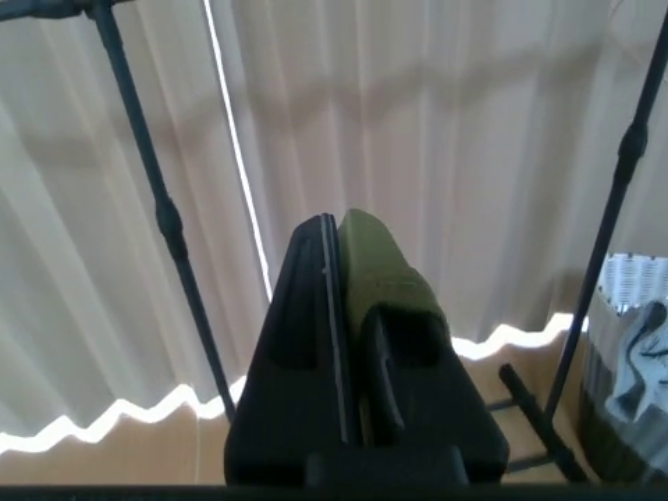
What's the camera depth reading for pixel (614,188)? A rough figure will do. Say it as you would aloud.
Answer:
Seventy-seven centimetres
How far back from the lens is pixel (215,361)? A rough figure will do. Say it as you would aloud.
Answer:
Eighty-one centimetres
How much is the distance from pixel (439,192) to pixel (149,302)? A rough figure will do. Say it as you would aloud.
Answer:
Seventy-three centimetres
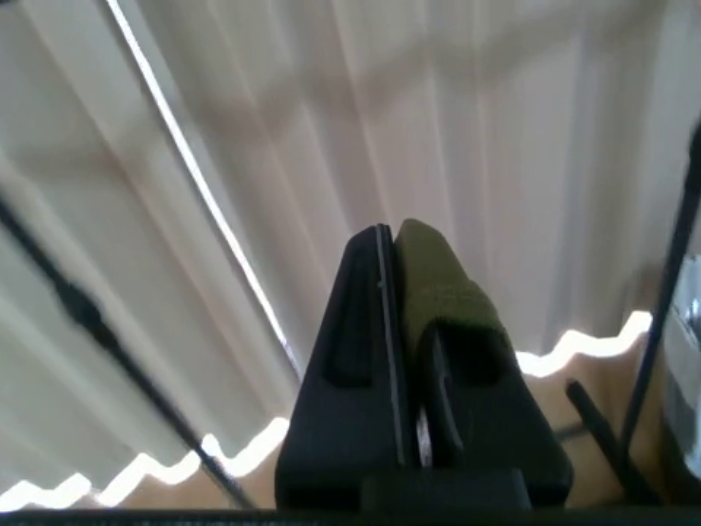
What's the camera depth reading for pixel (94,67)? A rough figure will do. Say it as you would aloud.
Answer:
Sixty-three centimetres
How far back from the lens is pixel (187,29)? A rough figure will do. Say it as you would aloud.
Answer:
Sixty-two centimetres
How much is the distance from pixel (520,294) to pixel (177,114)? A rough figure will do. Say it as you would aloud.
Answer:
Seventy-seven centimetres
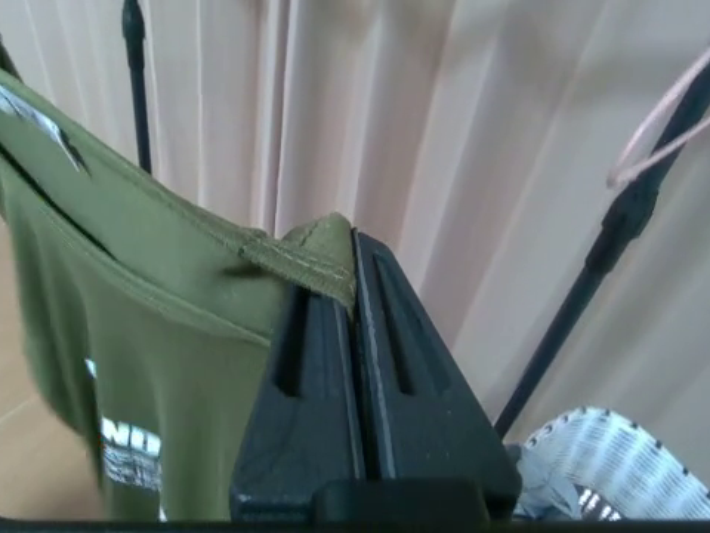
What's the camera depth reading for pixel (633,449)? A rough figure will do. Say it as you would aloud.
Answer:
Seventy centimetres
How far back from the lens is pixel (503,359)? A rough figure will do. Say it as you would aloud.
Answer:
One hundred one centimetres
How much is the distance from pixel (573,234) to pixel (119,79)? A rough figure will do. Say it as you would aloud.
Answer:
One hundred one centimetres
